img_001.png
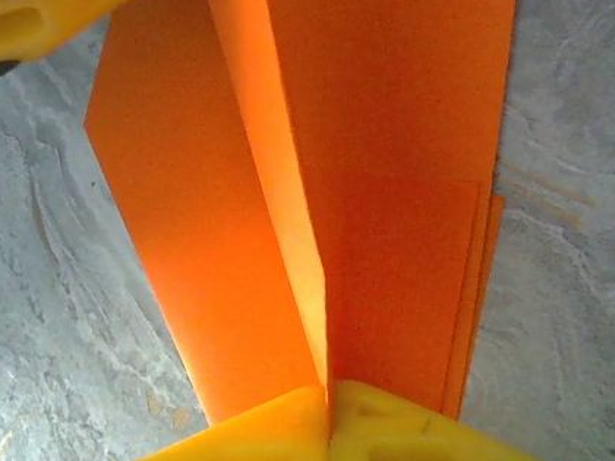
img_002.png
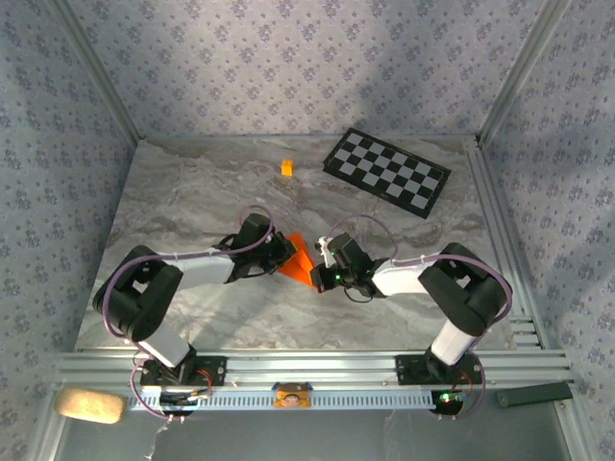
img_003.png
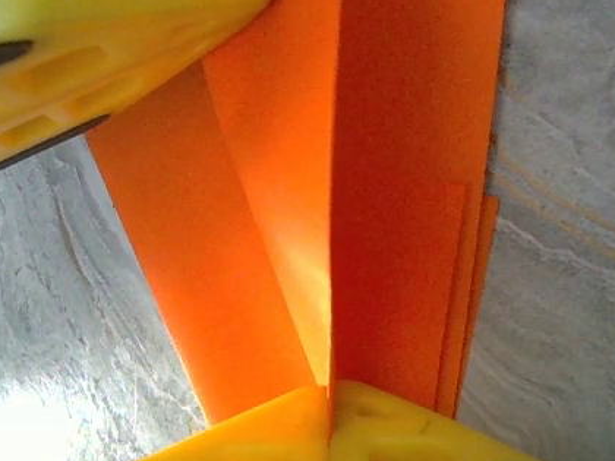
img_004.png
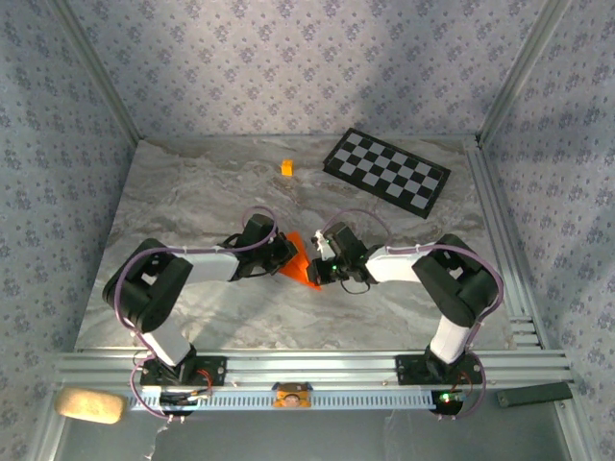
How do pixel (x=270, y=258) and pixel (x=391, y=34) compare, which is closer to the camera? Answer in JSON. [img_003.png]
{"value": "pixel (x=391, y=34)"}
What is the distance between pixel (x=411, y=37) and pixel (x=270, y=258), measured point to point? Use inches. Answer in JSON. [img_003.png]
{"value_in": 1.7}
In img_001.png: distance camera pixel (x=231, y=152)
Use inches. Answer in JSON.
{"value_in": 4.3}
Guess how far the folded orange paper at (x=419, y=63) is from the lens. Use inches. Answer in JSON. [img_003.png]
{"value_in": 3.1}
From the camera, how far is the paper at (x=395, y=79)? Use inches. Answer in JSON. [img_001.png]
{"value_in": 3.4}
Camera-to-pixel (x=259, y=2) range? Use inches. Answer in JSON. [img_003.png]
{"value_in": 2.9}
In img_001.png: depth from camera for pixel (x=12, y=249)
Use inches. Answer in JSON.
{"value_in": 5.8}
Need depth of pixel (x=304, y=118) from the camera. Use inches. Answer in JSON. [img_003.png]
{"value_in": 3.3}
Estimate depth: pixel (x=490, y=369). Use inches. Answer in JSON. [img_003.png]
{"value_in": 3.3}
